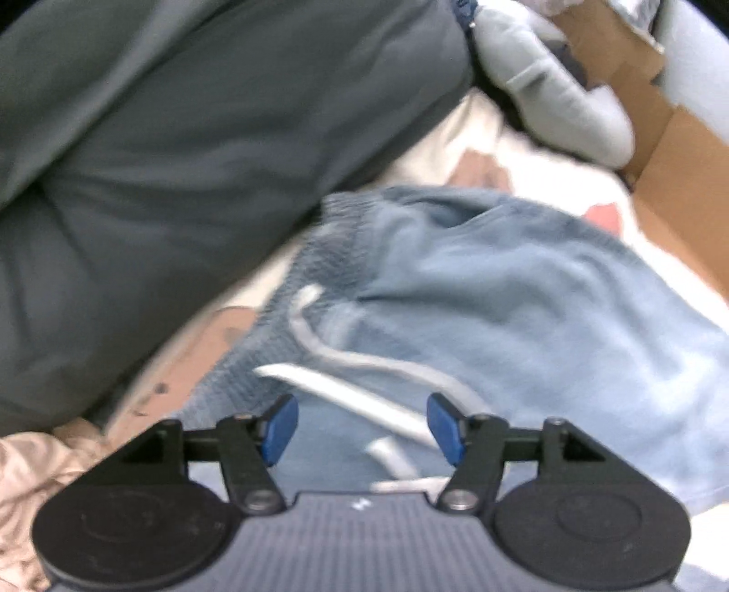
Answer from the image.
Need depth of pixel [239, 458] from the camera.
around 7.1 centimeters
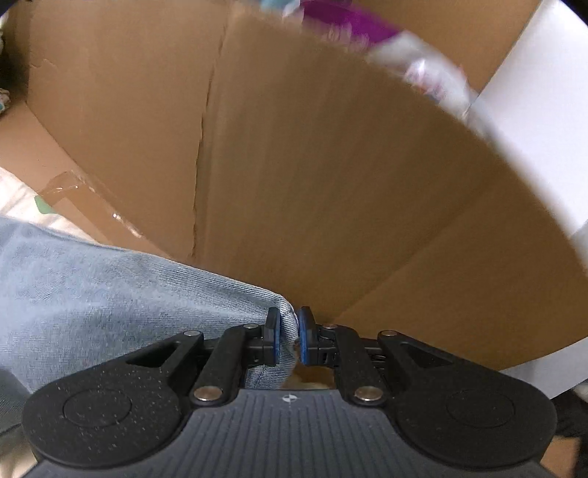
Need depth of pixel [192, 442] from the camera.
around 4.0 centimeters
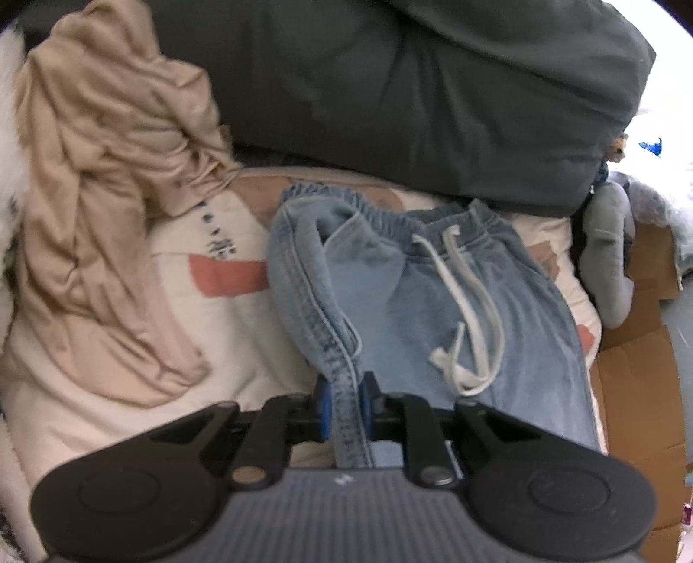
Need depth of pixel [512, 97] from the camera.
around 21.1 centimeters
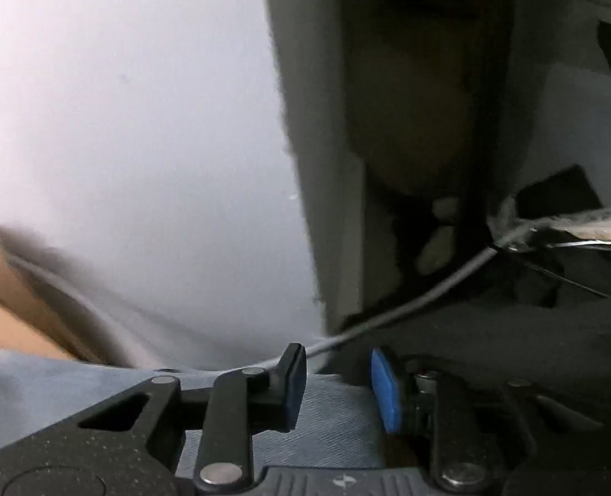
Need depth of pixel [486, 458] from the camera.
around 5.8 centimeters
